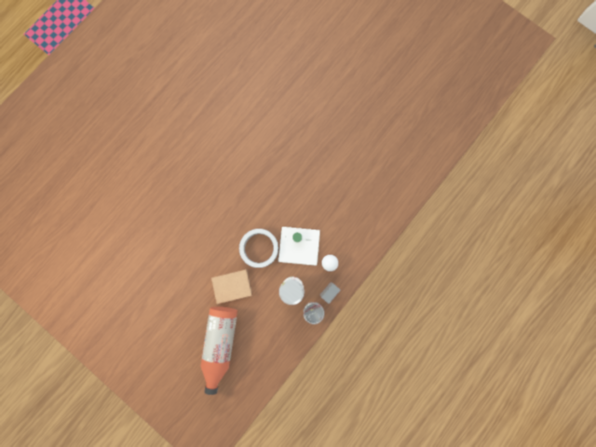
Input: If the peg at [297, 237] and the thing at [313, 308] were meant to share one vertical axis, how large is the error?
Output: 19.0 centimeters.
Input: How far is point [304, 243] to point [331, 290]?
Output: 14.0 centimeters.
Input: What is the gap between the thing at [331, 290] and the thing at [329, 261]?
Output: 2.8 centimeters.
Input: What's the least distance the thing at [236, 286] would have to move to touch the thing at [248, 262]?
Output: 1.4 centimeters.
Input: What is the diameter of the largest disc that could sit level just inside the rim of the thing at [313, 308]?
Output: 4.6 centimeters.
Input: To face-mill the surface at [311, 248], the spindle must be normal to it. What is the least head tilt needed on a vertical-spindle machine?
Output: 0°.
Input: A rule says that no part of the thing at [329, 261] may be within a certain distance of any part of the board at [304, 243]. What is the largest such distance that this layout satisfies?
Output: 1.5 centimeters.
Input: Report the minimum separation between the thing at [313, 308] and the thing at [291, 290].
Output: 2.8 centimeters.
